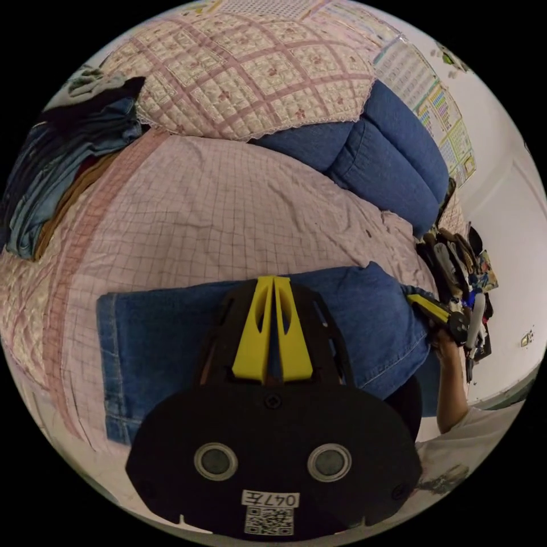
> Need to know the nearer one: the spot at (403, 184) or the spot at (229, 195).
spot at (229, 195)
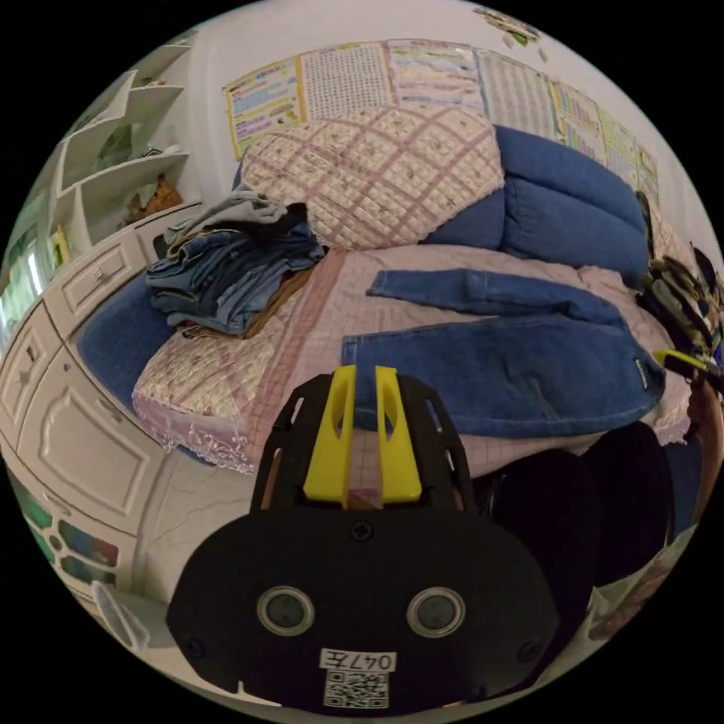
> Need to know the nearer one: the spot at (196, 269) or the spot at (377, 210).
spot at (196, 269)
